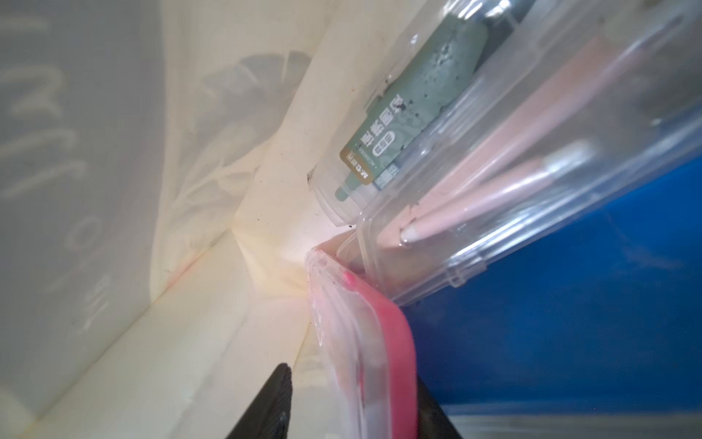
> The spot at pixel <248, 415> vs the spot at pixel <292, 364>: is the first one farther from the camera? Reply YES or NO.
NO
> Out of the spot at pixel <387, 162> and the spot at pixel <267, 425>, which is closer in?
The spot at pixel <267, 425>.
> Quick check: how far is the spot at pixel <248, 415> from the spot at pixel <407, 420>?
I get 45 mm.
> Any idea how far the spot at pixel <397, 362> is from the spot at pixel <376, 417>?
It's about 16 mm.
